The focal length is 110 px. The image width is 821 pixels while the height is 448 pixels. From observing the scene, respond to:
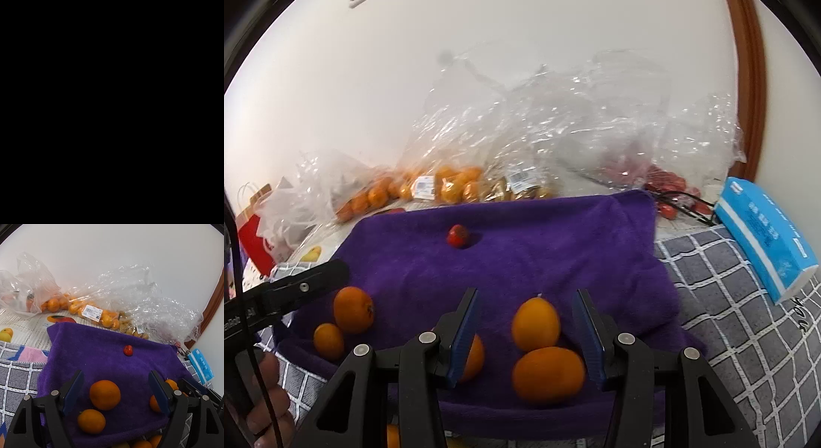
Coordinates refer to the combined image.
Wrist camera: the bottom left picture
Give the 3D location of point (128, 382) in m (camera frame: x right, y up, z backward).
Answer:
(0.031, -0.087, -0.185)

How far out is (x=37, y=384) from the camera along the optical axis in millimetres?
99

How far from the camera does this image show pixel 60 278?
29.7 cm

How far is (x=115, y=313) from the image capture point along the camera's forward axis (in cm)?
32.9

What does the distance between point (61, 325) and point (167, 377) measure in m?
0.278

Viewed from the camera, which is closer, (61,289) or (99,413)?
(99,413)

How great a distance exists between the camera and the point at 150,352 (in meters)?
0.285

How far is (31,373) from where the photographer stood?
4.83 inches

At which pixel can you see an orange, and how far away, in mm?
(105, 395), 116 mm

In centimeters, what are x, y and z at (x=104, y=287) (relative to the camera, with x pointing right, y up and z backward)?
(-2.4, 14.7, -29.7)

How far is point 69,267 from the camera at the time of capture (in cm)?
28.3

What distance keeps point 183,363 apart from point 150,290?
30.1 cm

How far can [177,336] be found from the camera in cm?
34.6

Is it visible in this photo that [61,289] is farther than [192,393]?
Yes

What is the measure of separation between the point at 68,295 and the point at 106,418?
0.342 m

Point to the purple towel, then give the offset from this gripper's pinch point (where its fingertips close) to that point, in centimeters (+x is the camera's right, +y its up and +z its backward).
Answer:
[101,355], offset (-2.8, 0.5, -8.6)

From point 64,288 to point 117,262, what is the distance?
0.202 meters

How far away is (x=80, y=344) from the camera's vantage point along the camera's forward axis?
199 millimetres

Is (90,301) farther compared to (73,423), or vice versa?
(90,301)
